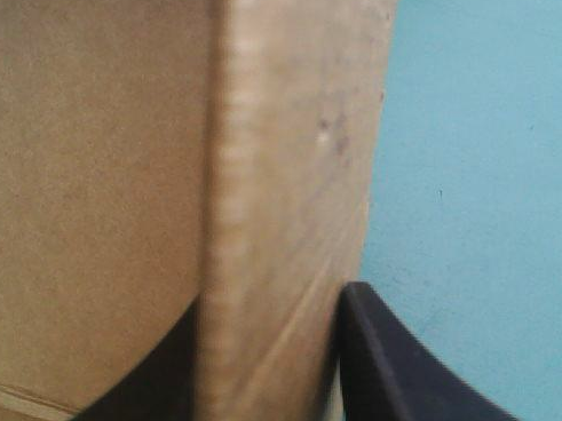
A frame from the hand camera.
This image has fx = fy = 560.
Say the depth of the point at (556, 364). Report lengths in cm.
38.3
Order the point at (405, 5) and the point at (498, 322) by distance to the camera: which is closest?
point at (498, 322)
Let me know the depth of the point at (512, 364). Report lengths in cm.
38.5
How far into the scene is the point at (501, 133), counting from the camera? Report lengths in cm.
43.2
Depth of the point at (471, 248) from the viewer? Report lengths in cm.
40.9
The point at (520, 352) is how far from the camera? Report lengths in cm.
38.7
